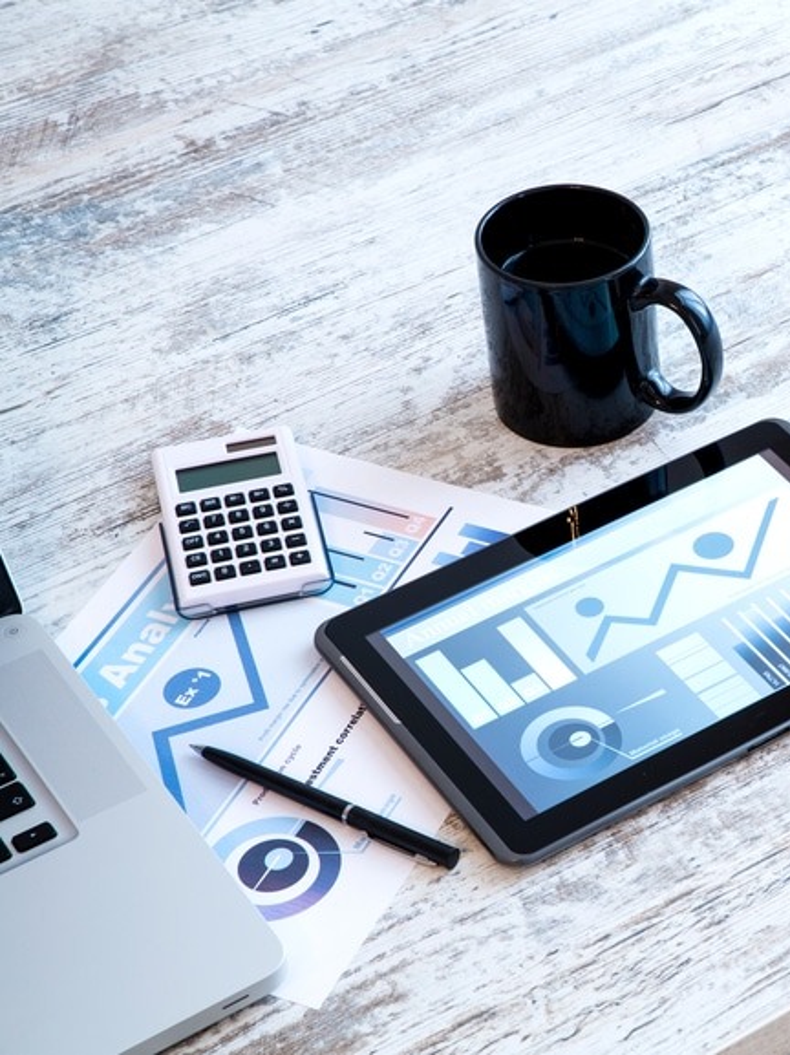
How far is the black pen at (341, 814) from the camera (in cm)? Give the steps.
Opposite edges: (191, 747), (458, 863)
Real size across the line of sight: about 13.0 cm
Size in the image = sqrt((458 - 191)^2 + (863 - 747)^2) = 291 px
Focal length: about 3440 px
Depth = focal length * real size / size in the image = 3440 * 13.0 / 291 = 153.7 cm
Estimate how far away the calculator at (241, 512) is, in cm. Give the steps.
Opposite edges: (222, 437), (256, 606)
Real size across the line of sight: about 8.3 cm
Size in the image = sqrt((256 - 222)^2 + (606 - 437)^2) = 172 px
Depth = focal length * real size / size in the image = 3440 * 8.3 / 172 = 166.0 cm
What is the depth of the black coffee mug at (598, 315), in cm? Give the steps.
Opposite edges: (591, 185), (591, 447)
Real size across the line of sight: about 12.9 cm
Size in the image = 447 - 185 = 262 px
Depth = focal length * real size / size in the image = 3440 * 12.9 / 262 = 169.4 cm
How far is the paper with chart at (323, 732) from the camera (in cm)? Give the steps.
Opposite edges: (439, 482), (273, 996)
Real size across the line of sight: about 25.0 cm
Size in the image = sqrt((439 - 273)^2 + (996 - 482)^2) = 540 px
Depth = focal length * real size / size in the image = 3440 * 25.0 / 540 = 159.3 cm
